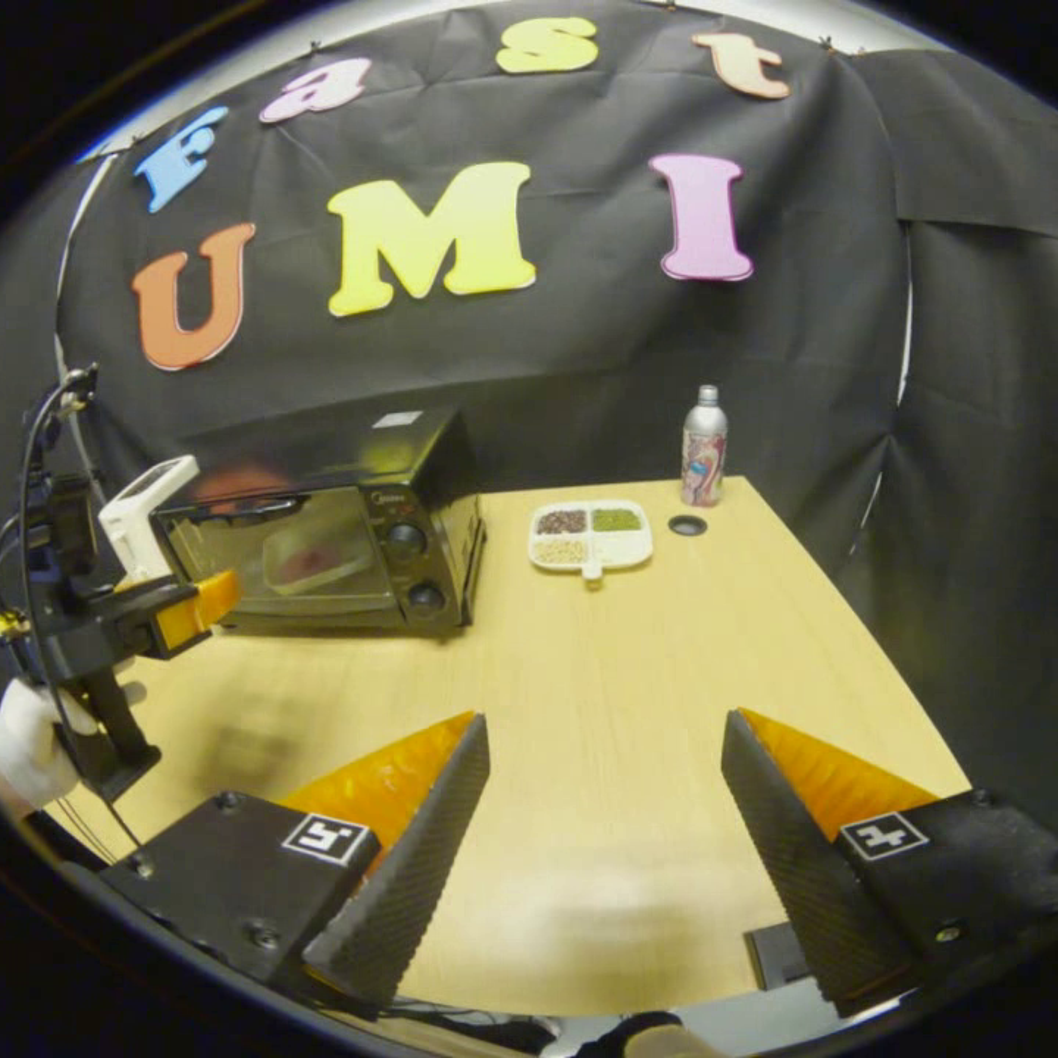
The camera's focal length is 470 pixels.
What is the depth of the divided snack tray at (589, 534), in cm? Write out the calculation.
True size: about 15.6 cm
Opposite edges: (529, 540), (651, 540)
Size in the image = 651 - 529 = 122 px
Distance from the camera = focal length * true size / size in the image = 470 * 15.6 / 122 = 60.1 cm
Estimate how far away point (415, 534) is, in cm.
39.7
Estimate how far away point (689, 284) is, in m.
0.66
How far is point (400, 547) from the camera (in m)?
0.40
